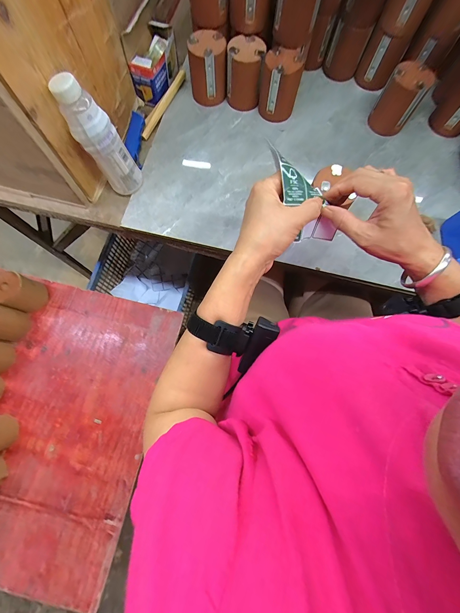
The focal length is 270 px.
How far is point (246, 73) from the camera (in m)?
0.540
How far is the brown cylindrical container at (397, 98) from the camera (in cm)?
55.6
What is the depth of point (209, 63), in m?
0.538
